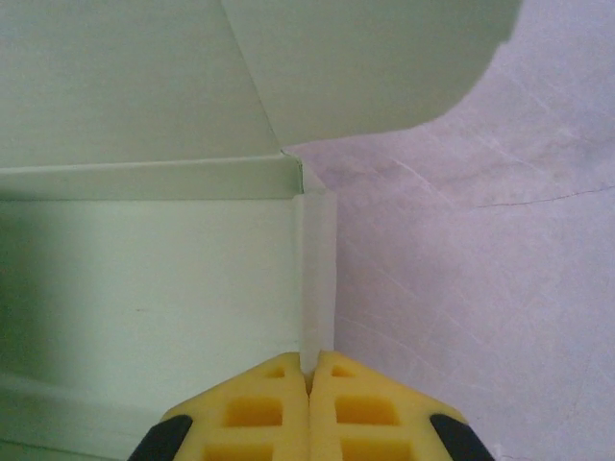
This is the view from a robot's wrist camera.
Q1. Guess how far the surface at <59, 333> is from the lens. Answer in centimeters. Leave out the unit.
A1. 13.6

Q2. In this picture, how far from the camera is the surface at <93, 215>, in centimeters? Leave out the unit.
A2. 13.1

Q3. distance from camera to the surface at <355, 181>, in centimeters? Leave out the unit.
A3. 13.8

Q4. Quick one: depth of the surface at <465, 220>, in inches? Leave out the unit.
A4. 5.2

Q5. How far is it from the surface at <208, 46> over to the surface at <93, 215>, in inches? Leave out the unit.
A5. 2.7

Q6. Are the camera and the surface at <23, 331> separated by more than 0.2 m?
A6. No.

